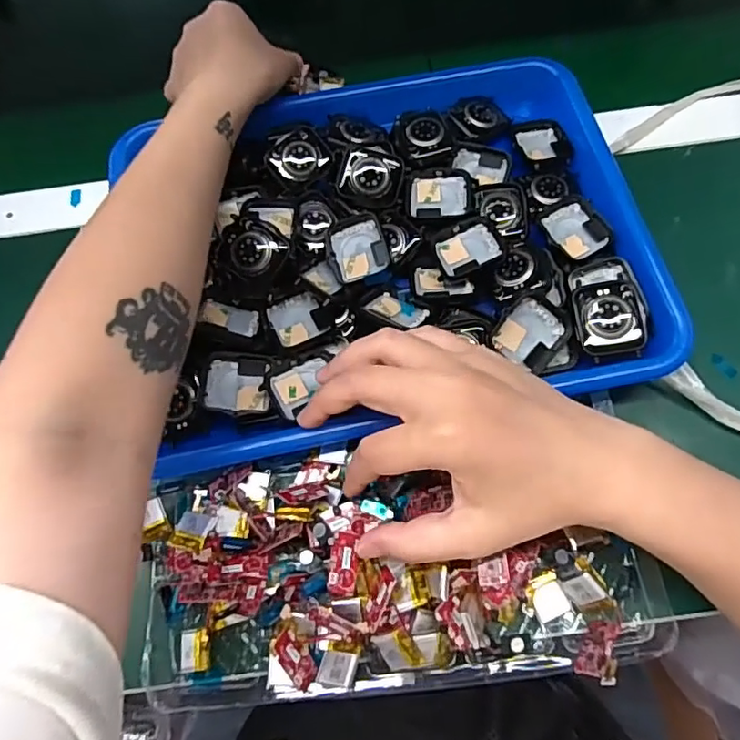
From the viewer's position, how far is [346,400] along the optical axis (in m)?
0.28

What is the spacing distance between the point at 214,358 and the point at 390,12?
82.41 inches

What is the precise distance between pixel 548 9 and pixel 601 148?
188.6 cm

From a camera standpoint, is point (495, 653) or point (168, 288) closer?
point (168, 288)

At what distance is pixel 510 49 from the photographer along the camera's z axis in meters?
1.96

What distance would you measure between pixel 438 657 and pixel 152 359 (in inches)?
7.86

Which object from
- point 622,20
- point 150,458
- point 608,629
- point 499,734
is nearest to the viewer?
point 150,458

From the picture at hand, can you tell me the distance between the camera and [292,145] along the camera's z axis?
0.36m

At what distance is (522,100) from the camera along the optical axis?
15.55 inches

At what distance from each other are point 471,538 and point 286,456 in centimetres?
11.8

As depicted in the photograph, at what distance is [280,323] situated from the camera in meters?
0.34

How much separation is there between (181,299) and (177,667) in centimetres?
18.8

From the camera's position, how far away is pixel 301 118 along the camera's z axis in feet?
1.24

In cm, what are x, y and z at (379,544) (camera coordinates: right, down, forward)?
(0.4, 7.9, 27.5)

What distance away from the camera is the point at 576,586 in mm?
295

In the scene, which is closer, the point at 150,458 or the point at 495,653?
the point at 150,458

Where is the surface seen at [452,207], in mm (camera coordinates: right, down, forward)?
(53, -106, 353)

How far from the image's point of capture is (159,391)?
0.815 feet

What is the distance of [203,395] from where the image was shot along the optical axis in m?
0.32

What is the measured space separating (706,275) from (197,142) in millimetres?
323

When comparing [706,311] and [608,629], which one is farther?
[706,311]

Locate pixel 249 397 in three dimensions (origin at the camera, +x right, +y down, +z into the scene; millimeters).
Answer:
(-68, 13, 326)

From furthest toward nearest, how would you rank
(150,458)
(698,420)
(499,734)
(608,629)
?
(499,734) → (698,420) → (608,629) → (150,458)
